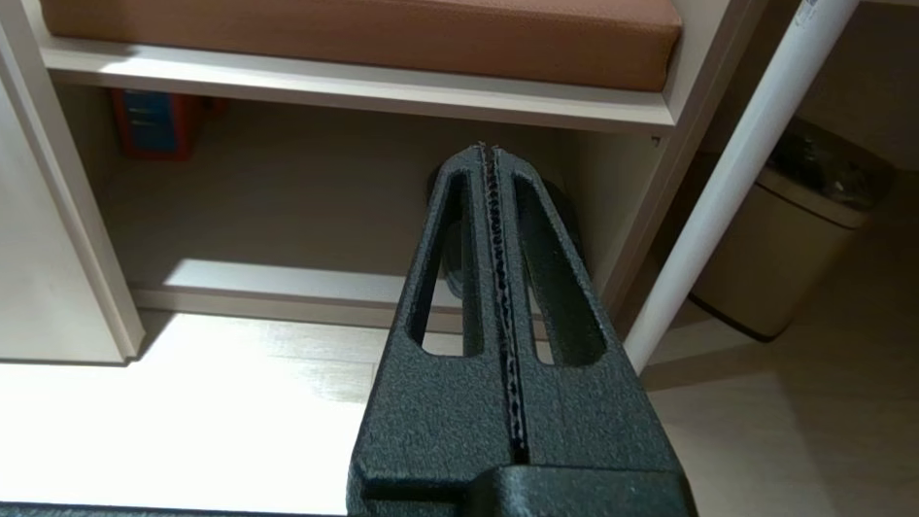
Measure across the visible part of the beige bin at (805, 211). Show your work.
Real span: about 33.1 cm
Edge pixels: (736, 327), (847, 142)
Apparent span = sqrt((847 - 736)^2 + (327 - 142)^2) = 216 px
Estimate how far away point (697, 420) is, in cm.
89.9
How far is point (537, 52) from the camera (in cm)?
69.1
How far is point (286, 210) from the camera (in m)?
1.04
